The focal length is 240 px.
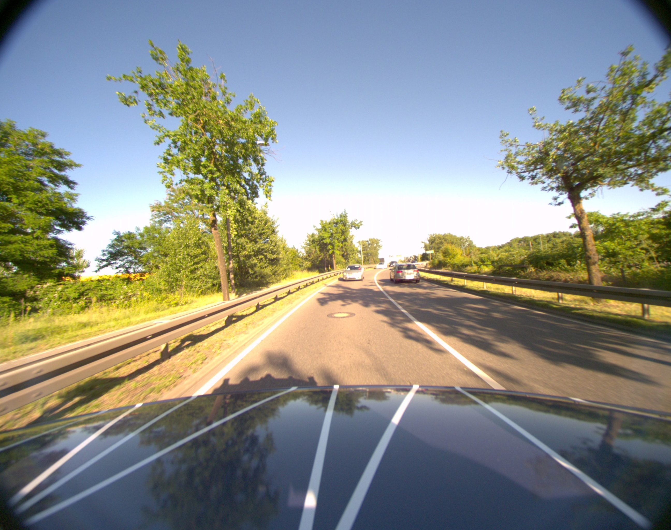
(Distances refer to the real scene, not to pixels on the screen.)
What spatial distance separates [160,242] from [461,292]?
2237 cm

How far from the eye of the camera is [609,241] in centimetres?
1073

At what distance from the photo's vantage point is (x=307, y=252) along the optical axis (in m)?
53.0

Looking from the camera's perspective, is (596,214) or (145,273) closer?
(596,214)

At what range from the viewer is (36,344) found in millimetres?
5930

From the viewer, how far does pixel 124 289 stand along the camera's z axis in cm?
1269

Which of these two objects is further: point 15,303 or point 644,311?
point 15,303

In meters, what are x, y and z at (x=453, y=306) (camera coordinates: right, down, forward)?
(4.35, 1.44, 8.81)

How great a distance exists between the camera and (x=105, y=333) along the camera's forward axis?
22.2 feet

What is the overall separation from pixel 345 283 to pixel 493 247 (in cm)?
1304

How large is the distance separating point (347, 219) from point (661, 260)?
24.4 m

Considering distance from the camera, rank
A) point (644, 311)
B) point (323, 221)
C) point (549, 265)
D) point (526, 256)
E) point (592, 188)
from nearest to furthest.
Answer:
point (644, 311) < point (592, 188) < point (549, 265) < point (526, 256) < point (323, 221)

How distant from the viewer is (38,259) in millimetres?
10575

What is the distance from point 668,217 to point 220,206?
1856cm

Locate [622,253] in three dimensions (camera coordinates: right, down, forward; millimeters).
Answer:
(12027, -608, 9900)

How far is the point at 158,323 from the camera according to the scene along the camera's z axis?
26.0 feet

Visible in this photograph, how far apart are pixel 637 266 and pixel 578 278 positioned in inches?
68.1

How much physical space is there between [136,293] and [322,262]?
3209cm

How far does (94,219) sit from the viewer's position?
47.0 ft

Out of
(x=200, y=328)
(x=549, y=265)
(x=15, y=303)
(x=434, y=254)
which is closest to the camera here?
(x=200, y=328)

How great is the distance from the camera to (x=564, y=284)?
425 inches

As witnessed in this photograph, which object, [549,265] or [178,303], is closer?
[178,303]

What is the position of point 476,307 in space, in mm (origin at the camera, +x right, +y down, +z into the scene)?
(4996, 1420, 8407)
